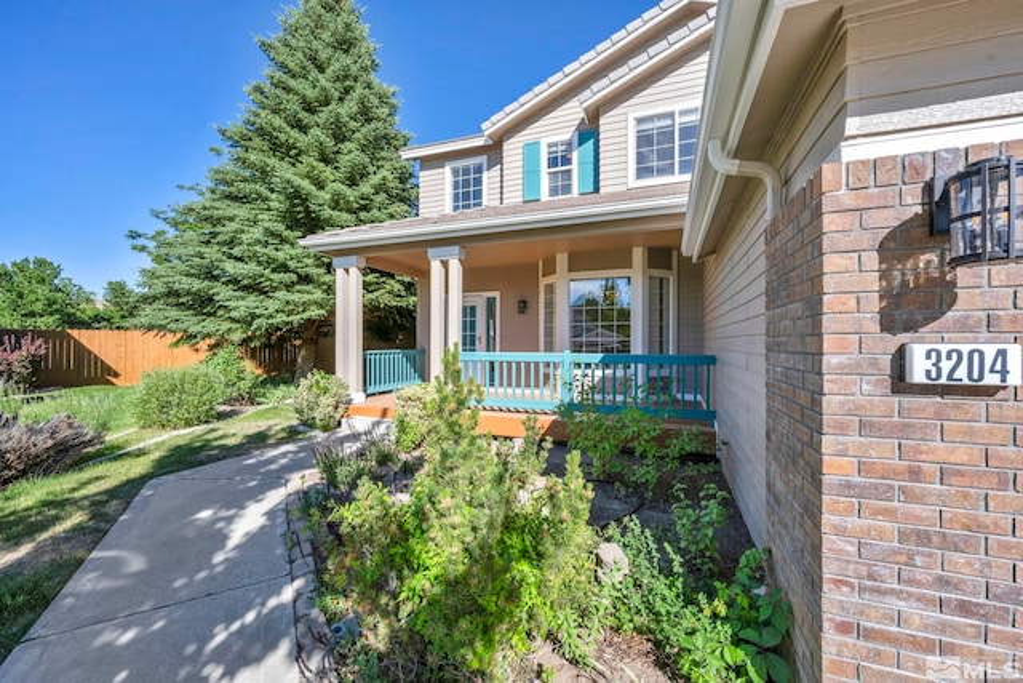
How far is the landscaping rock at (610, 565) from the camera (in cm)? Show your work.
Edges: (612, 542), (612, 583)
True span: about 25.7 cm
Span in pixels = 583 - 542 = 41 px
Focal length: about 420 px
Distance from the camera = focal length * true span / span in pixels = 420 * 25.7 / 41 = 263.3 cm
